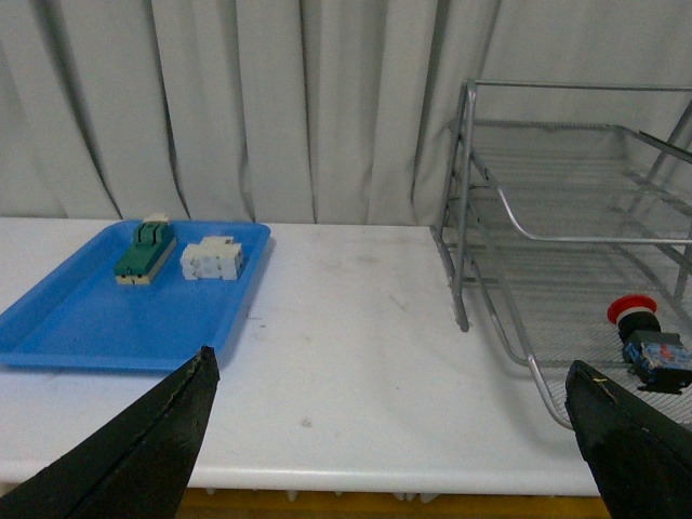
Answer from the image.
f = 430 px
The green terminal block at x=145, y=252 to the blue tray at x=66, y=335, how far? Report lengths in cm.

15.9

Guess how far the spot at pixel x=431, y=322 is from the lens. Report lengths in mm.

538

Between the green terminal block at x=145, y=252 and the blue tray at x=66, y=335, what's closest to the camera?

blue tray

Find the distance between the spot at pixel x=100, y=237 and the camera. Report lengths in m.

0.664

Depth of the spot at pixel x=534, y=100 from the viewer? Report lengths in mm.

635

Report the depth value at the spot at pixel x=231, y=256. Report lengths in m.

0.601

